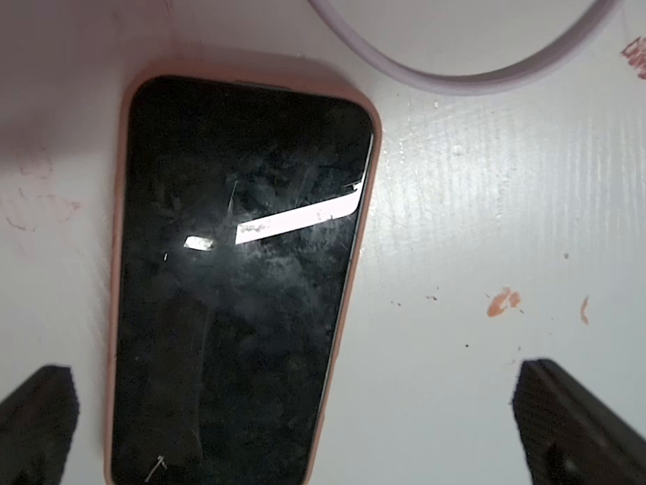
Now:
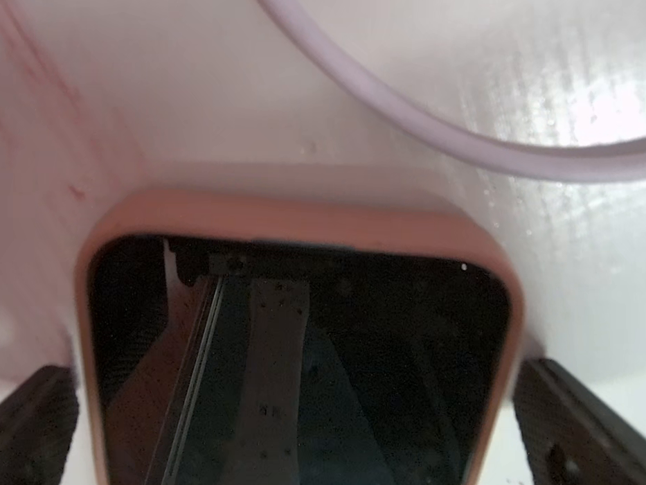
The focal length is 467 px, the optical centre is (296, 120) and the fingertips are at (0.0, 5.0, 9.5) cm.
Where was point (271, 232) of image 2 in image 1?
[252, 80]
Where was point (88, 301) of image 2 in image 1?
[128, 119]
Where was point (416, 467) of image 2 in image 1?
[322, 247]
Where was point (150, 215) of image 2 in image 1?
[185, 67]
